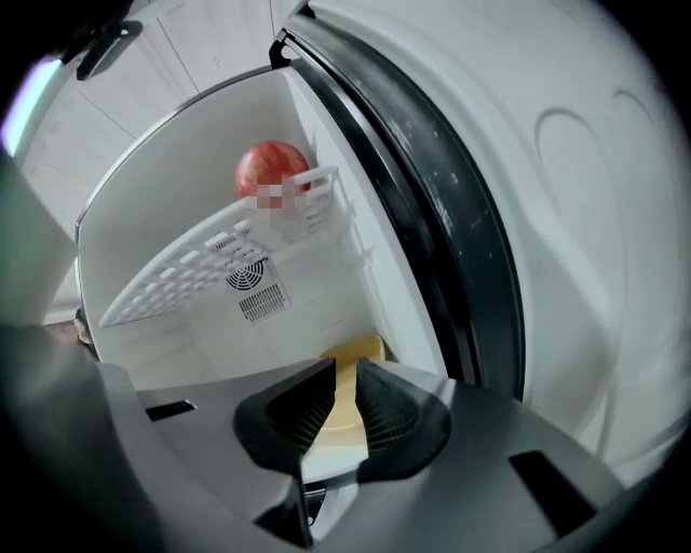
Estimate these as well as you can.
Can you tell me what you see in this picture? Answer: I see my gripper in front of an open white compartment that looks like a small fridge, with a slatted white rack, a round red fruit and a yellow object inside.
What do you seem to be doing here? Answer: I seem to be reaching into an open compartment to put something in or take something out.
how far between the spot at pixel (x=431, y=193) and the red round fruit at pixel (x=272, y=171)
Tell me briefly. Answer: My estimate is 12.6 cm.
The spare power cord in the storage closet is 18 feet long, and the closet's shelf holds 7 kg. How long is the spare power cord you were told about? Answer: The spare power cord is 18 feet long.
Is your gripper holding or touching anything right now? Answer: A yellow object shows between my black fingertips, but I can't tell for sure whether they're touching it.
